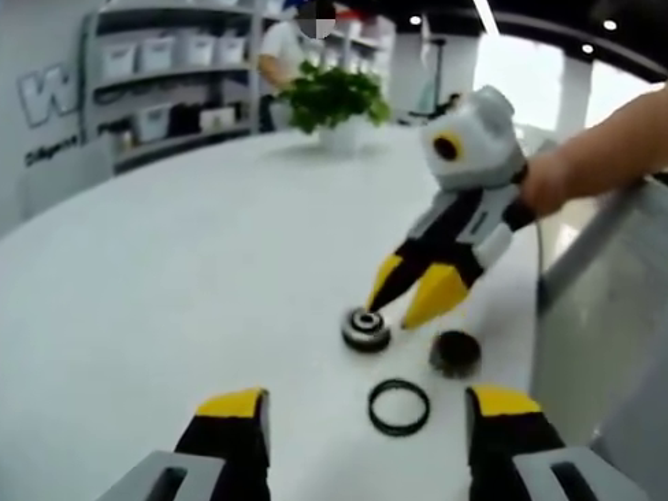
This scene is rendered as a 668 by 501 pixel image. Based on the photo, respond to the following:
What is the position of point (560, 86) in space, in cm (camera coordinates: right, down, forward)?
(355.6, -270.3, 305.9)

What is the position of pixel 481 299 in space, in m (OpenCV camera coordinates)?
(0.161, 0.054, 0.288)

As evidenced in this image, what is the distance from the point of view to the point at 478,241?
0.176 meters

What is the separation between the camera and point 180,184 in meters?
0.655

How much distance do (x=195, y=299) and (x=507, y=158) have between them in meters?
0.323

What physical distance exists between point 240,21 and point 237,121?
3.256 ft

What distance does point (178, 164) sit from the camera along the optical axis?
84.9cm

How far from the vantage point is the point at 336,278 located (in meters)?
0.324

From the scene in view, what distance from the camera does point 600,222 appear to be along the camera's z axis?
0.781 feet

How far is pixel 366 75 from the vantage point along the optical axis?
0.778 meters

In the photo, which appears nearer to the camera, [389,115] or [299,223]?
[299,223]

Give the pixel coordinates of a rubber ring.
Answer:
(375, 407)

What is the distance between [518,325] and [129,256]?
51.7 centimetres

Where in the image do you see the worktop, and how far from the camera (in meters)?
(189, 275), 0.326 meters

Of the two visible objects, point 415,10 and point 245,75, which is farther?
point 415,10

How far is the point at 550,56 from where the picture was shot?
2.925m

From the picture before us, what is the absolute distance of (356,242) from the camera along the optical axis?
394mm

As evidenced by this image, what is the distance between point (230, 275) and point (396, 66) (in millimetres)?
5217

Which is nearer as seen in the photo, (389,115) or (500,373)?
(500,373)
